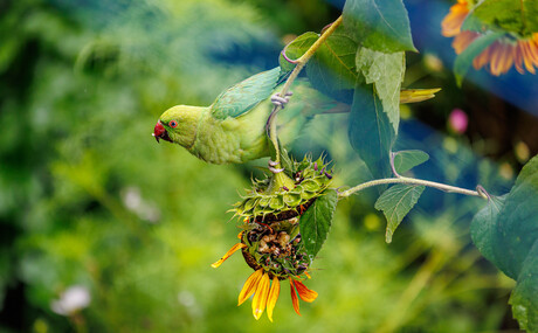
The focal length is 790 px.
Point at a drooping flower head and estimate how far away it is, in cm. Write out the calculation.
Position in the image: (277, 235)
Endpoints: (259, 318), (295, 162)
Size in pixels = sqrt((295 - 259)**2 + (318 - 162)**2) = 160 px
Physical size ~ 18.4 cm
Depth = focal length * physical size / size in pixels = 790 * 18.4 / 160 = 90.8 cm
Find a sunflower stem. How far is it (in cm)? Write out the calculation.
Position in the image: (292, 78)
Endpoints: (276, 167), (339, 16)
Size in pixels = sqrt((339 - 276)**2 + (167 - 16)**2) = 164 px
Physical size ~ 17.5 cm
Depth = focal length * physical size / size in pixels = 790 * 17.5 / 164 = 84.3 cm
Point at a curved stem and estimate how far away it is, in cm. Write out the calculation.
Position in the image: (415, 181)
Endpoints: (338, 193), (484, 189)
Size in pixels = sqrt((484 - 338)**2 + (193 - 189)**2) = 146 px
Physical size ~ 17.5 cm
Depth = focal length * physical size / size in pixels = 790 * 17.5 / 146 = 94.7 cm
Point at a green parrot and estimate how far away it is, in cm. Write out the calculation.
Position in the image: (245, 117)
Endpoints: (156, 138), (434, 91)
Size in pixels = sqrt((434 - 156)**2 + (138 - 91)**2) = 282 px
Physical size ~ 34.1 cm
Depth = focal length * physical size / size in pixels = 790 * 34.1 / 282 = 95.5 cm
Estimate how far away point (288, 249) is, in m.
0.916
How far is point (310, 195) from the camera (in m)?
0.873
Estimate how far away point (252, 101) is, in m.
0.933
